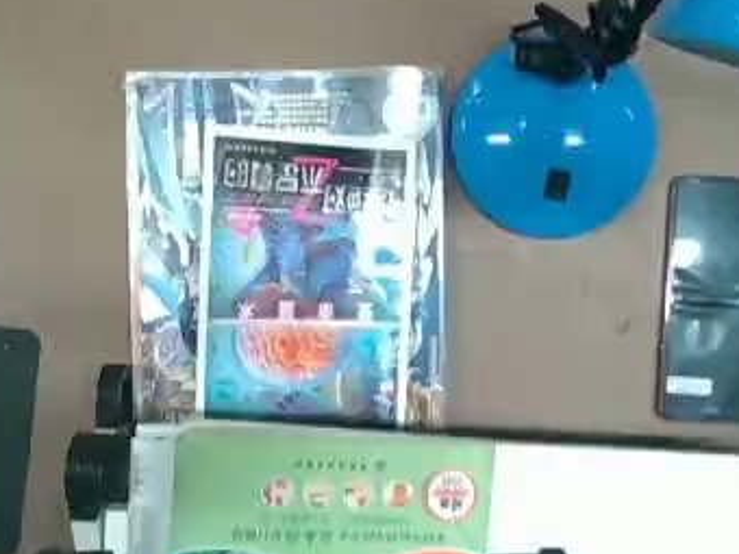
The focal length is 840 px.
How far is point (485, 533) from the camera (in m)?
0.455
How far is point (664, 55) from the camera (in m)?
0.575
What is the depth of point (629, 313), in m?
0.581
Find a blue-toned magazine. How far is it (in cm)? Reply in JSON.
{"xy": [283, 244], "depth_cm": 54.9}
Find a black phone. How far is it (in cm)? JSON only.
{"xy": [722, 298], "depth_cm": 57.4}
